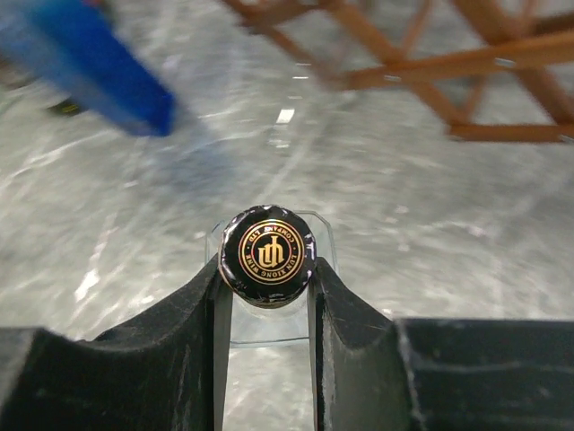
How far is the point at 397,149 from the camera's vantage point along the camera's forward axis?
1.399 ft

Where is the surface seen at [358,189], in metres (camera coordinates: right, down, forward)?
(0.078, -0.028, 0.426)

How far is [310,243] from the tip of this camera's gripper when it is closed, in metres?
0.03

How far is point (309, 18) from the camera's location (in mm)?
472

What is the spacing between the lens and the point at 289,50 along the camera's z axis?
0.42 m

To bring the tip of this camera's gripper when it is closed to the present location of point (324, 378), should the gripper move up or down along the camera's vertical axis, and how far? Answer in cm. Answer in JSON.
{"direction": "down", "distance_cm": 2.6}

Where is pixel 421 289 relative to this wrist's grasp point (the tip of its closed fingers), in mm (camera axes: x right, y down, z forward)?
(143, 58, 247)

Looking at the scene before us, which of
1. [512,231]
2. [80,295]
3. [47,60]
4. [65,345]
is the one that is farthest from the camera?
[80,295]

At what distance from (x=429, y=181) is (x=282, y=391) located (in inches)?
10.58

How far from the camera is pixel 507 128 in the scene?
35.7 centimetres

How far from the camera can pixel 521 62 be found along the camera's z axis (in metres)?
0.26

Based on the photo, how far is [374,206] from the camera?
420 mm

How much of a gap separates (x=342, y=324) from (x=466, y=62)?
275 millimetres

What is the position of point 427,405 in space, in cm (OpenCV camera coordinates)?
(1.3, 1.8, 3.6)

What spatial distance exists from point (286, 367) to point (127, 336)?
14.34 inches

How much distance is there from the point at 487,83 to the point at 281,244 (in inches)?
15.86

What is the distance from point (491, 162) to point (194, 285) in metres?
0.39

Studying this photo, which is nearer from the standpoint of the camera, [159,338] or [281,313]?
[159,338]

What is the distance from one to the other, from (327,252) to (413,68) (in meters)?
0.20

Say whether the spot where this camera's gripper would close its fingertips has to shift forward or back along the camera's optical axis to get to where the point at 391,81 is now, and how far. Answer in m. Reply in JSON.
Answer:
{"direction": "forward", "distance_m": 0.211}

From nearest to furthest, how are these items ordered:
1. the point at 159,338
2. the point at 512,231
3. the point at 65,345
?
the point at 65,345, the point at 159,338, the point at 512,231

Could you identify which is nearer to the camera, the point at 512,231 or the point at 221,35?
the point at 512,231

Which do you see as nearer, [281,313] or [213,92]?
[281,313]

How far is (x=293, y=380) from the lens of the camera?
0.40 metres

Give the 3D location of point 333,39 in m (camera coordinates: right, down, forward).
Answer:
(0.055, -0.210, 0.462)

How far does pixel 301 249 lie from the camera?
0.12 m

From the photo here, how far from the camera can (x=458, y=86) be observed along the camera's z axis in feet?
1.40
